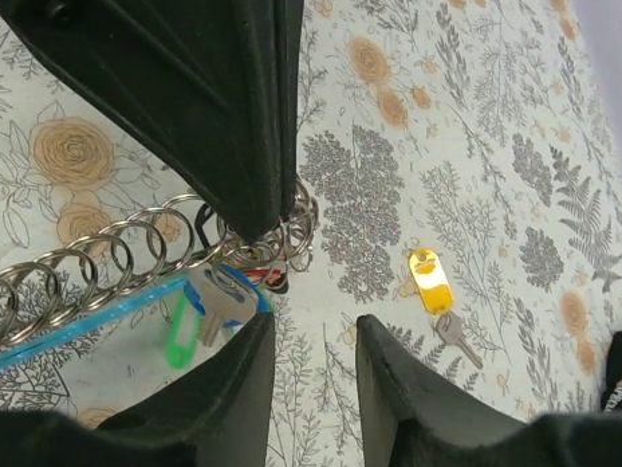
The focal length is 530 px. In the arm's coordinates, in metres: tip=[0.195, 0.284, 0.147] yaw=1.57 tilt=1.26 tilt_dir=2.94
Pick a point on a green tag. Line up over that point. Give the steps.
Green tag: at (180, 353)
Going straight down, the gripper lands at: (168, 376)
Gap right in the picture ≈ 0.005 m
Gap up in the picture ≈ 0.012 m
Picture right, in the arm's axes = (cos(yaw), sin(yaw)) = (cos(1.57), sin(1.57)) = (0.001, 1.000)
Picture up, in the arm's axes = (-sin(yaw), cos(yaw)) = (-1.000, 0.001)
Move = gap right × picture right + gap up × picture up = 0.005 × (0.001, 1.000) + 0.012 × (-1.000, 0.001) = (-0.012, 0.005) m
New position = tip + move = (0.195, 0.284) + (-0.012, 0.005) = (0.183, 0.289) m
Distance to move = √((-0.012)² + 0.005²) = 0.013 m
Lined up before the move (within 0.02 m)? 0.013 < 0.02, so yes
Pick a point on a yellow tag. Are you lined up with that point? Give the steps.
Yellow tag: at (424, 263)
Going straight down, the gripper lands at: (168, 376)
Gap right in the picture ≈ 0.176 m
Gap up in the picture ≈ 0.090 m
Picture right, in the arm's axes = (cos(yaw), sin(yaw)) = (cos(1.57), sin(1.57)) = (0.001, 1.000)
Picture up, in the arm's axes = (-sin(yaw), cos(yaw)) = (-1.000, 0.001)
Move = gap right × picture right + gap up × picture up = 0.176 × (0.001, 1.000) + 0.090 × (-1.000, 0.001) = (-0.090, 0.176) m
New position = tip + move = (0.195, 0.284) + (-0.090, 0.176) = (0.105, 0.460) m
Distance to move = √((-0.090)² + 0.176²) = 0.198 m
Lined up (within 0.02 m)? 0.198 ≥ 0.02, so no
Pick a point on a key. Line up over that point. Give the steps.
Key: at (451, 326)
Going straight down, the gripper lands at: (168, 376)
Gap right in the picture ≈ 0.201 m
Gap up in the picture ≈ 0.048 m
Picture right, in the arm's axes = (cos(yaw), sin(yaw)) = (cos(1.57), sin(1.57)) = (0.001, 1.000)
Picture up, in the arm's axes = (-sin(yaw), cos(yaw)) = (-1.000, 0.001)
Move = gap right × picture right + gap up × picture up = 0.201 × (0.001, 1.000) + 0.048 × (-1.000, 0.001) = (-0.048, 0.201) m
New position = tip + move = (0.195, 0.284) + (-0.048, 0.201) = (0.147, 0.485) m
Distance to move = √((-0.048)² + 0.201²) = 0.207 m
Lined up before the move (within 0.02 m)? 0.207 ≥ 0.02, so no
